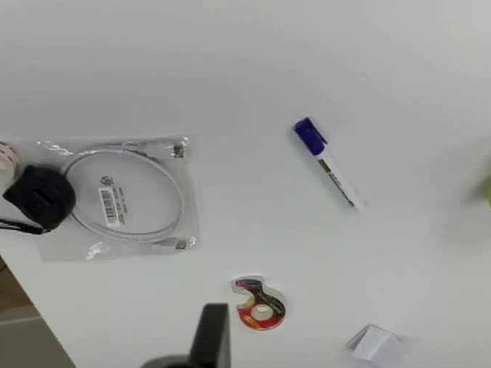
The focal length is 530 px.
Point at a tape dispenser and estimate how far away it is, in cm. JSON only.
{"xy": [260, 302], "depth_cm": 71.5}
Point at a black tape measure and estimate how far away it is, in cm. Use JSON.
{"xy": [41, 197], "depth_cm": 55.9}
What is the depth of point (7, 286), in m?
1.60
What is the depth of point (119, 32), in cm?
49.7
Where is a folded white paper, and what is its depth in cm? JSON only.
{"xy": [379, 349], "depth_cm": 79.4}
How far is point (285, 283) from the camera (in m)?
0.71
